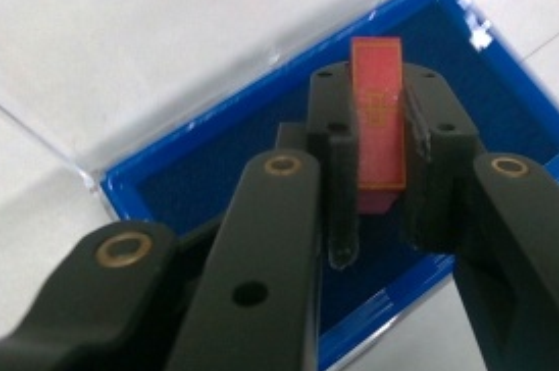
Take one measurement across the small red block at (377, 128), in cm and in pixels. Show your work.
Physical size ≈ 4.3 cm
Edges: (375, 37), (379, 210)
Apparent size = √((379 − 375)² + (210 − 37)²) = 173 px
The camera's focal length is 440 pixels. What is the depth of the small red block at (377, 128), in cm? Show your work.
Distance = focal length × physical size / apparent size = 440 × 4.3 / 173 = 10.9 cm
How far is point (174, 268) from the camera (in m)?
0.07
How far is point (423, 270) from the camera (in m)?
0.13
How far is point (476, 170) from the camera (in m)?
0.08
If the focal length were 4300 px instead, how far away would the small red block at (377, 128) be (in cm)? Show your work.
Distance = focal length × physical size / apparent size = 4300 × 4.3 / 173 = 106.9 cm
